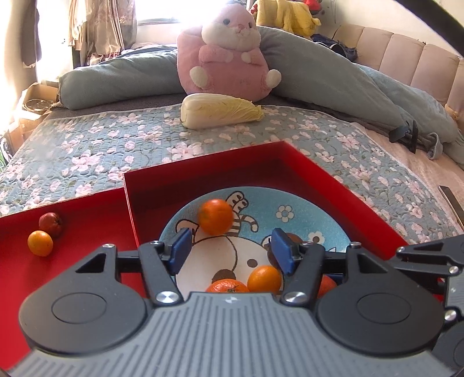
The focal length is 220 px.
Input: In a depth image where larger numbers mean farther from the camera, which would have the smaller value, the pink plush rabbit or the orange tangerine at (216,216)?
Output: the orange tangerine
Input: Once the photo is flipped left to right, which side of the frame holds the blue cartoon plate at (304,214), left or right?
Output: left
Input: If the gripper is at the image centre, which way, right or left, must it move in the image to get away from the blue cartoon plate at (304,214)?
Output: left
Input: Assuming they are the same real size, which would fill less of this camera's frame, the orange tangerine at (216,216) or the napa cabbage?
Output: the napa cabbage
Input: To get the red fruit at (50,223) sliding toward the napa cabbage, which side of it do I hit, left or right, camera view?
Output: left
